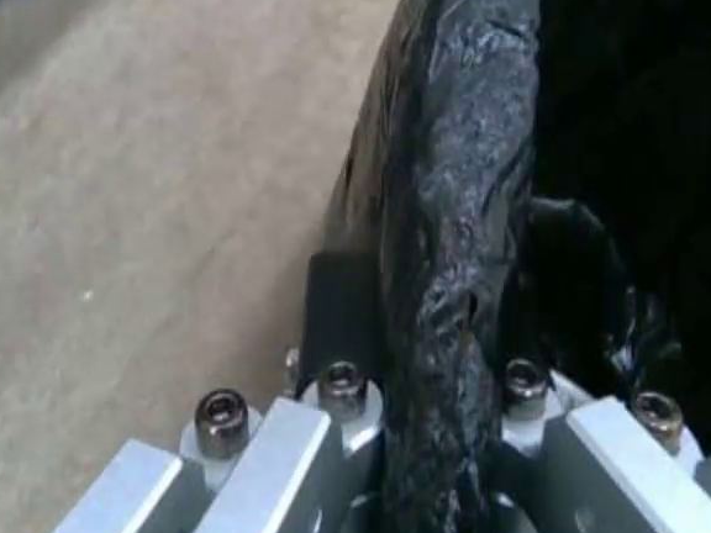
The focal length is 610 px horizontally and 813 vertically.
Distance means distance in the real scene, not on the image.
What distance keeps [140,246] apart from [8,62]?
0.400 ft

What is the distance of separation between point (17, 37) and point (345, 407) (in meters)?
0.371

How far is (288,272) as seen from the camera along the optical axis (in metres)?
0.384

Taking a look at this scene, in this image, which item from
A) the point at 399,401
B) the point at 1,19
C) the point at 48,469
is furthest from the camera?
the point at 1,19

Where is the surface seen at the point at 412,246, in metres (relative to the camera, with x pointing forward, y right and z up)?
(0.096, 0.009, 0.002)

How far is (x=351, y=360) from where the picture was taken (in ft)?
0.335

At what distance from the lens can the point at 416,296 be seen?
0.304 ft

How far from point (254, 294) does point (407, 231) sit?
0.286 meters

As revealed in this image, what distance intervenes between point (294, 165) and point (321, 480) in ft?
1.084

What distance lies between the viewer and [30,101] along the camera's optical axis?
36.6cm

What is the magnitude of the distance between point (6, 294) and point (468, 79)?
0.319 meters

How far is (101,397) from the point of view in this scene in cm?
33.5

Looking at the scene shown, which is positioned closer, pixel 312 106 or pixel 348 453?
pixel 348 453

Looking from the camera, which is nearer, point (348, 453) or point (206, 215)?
point (348, 453)

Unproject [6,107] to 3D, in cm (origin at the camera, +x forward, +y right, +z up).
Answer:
(36.0, -21.2, 7.2)

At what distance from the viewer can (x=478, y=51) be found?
103 millimetres

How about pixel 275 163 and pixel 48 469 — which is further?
pixel 275 163

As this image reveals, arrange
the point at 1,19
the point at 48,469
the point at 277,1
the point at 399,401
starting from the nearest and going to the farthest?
the point at 399,401, the point at 48,469, the point at 1,19, the point at 277,1

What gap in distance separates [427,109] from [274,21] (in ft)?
1.165

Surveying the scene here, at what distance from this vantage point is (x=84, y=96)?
0.376 m

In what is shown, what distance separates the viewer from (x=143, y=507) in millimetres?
78

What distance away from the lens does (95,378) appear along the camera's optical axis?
33.7 cm

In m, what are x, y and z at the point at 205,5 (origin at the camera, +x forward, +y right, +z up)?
(0.418, -0.105, 0.138)
